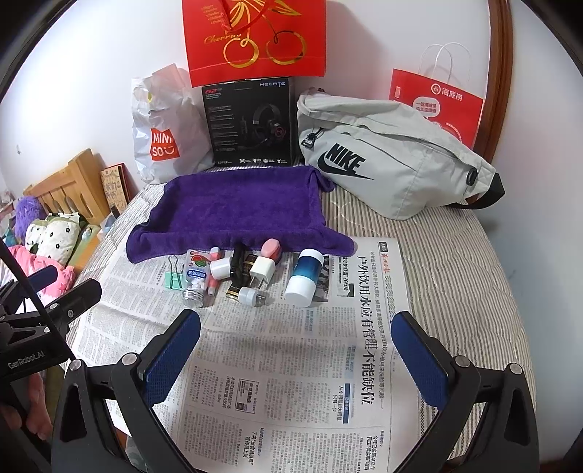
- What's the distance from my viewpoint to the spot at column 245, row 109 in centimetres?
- 43.8 centimeters
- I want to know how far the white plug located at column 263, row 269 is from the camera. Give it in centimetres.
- 30.4 centimeters
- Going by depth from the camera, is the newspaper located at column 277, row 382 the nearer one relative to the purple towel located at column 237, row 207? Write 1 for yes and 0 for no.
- 1
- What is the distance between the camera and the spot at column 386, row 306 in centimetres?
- 28.1 centimeters
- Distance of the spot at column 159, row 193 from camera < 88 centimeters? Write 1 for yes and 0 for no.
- 1
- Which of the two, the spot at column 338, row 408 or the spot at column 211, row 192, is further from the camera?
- The spot at column 211, row 192
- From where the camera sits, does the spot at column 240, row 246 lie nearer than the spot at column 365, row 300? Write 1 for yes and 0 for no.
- 0
